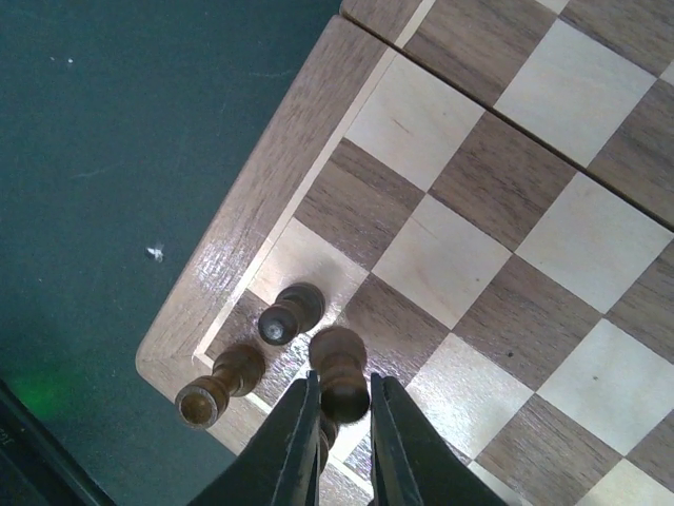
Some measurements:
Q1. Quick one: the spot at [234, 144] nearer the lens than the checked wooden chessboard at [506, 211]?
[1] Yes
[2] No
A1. [2]

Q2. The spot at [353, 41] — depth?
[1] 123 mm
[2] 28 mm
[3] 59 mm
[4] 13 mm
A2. [1]

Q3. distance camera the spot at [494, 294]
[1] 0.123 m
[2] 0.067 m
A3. [1]

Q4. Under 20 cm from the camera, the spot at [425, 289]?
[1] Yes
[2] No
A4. [1]

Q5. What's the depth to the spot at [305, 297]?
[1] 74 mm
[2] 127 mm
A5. [2]

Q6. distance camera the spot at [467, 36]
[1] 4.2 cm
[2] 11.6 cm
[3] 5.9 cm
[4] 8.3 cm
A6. [2]

